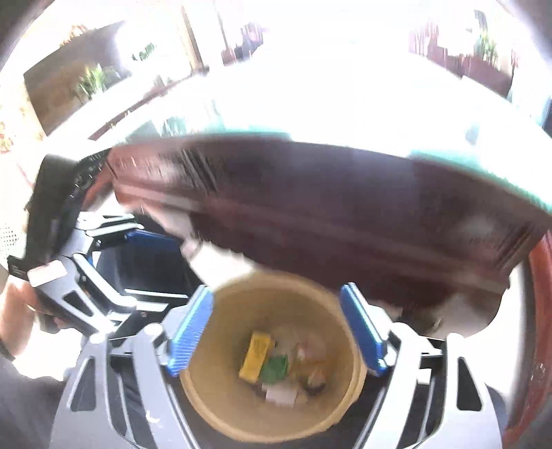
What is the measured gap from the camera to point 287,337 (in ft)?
1.629

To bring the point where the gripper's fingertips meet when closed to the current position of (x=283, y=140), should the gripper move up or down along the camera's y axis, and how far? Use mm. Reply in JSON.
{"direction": "up", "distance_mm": 121}

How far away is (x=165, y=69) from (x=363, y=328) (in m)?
2.732

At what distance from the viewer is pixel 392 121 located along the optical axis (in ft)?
0.519

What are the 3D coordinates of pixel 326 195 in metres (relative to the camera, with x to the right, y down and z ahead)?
(0.056, -0.039, 0.222)

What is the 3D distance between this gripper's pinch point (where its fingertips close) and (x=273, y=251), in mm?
209

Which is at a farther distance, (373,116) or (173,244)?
(173,244)

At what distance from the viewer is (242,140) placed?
0.674ft

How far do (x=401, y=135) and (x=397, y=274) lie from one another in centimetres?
17.7

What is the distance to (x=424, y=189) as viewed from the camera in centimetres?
14.7

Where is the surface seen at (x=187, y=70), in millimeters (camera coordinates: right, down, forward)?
(-959, -1767, 1676)

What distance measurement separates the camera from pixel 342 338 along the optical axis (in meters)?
0.306

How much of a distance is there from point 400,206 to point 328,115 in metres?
0.114

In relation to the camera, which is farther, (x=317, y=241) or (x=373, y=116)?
(x=317, y=241)

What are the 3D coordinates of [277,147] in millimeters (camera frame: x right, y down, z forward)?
(3, -82, 195)

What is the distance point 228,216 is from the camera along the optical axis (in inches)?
13.34

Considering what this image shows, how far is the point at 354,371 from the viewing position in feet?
0.766

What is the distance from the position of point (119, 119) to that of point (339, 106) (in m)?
1.696

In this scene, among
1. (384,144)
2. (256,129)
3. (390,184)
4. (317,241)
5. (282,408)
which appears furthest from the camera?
(282,408)

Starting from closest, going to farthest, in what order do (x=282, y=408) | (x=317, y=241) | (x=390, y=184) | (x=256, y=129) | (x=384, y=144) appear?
(x=384, y=144) → (x=390, y=184) → (x=256, y=129) → (x=317, y=241) → (x=282, y=408)

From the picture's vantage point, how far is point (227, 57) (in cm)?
160.7

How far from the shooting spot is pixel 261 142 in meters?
0.197

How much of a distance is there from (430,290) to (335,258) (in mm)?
148

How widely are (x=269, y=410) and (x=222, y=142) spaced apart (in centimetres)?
50.3

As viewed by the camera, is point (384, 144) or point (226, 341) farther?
point (226, 341)

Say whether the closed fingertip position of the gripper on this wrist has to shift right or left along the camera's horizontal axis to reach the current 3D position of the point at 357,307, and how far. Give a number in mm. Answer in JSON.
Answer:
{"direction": "right", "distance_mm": 44}

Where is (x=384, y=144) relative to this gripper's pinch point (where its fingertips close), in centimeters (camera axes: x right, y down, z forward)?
(8.3, -10.3, 0.7)
